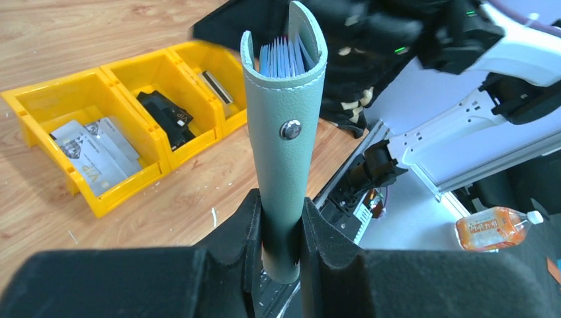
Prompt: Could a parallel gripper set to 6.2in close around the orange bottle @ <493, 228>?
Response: Yes

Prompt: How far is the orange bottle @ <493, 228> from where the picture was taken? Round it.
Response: Approximately 30in

